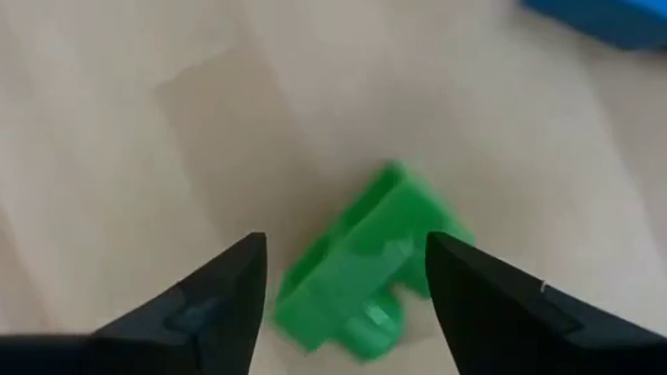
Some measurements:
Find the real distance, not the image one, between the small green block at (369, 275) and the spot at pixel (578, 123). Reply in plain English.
The spot at pixel (578, 123) lies at a distance from the small green block at (369, 275) of about 3.3 inches.

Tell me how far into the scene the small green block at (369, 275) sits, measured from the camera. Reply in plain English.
The camera is separated from the small green block at (369, 275) by 4.9 inches.

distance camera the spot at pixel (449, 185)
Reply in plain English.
The spot at pixel (449, 185) has a depth from the camera of 5.7 inches.

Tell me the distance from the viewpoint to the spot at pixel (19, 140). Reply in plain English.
The spot at pixel (19, 140) lies at roughly 6.6 inches from the camera.

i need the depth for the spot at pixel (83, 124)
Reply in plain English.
In this image, the depth of the spot at pixel (83, 124) is roughly 6.4 inches.

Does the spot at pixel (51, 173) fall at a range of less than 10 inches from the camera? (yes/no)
Yes.

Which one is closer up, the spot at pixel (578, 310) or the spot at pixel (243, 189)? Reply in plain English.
In this photo, of the spot at pixel (578, 310) and the spot at pixel (243, 189), the one closer to the camera is the spot at pixel (578, 310).

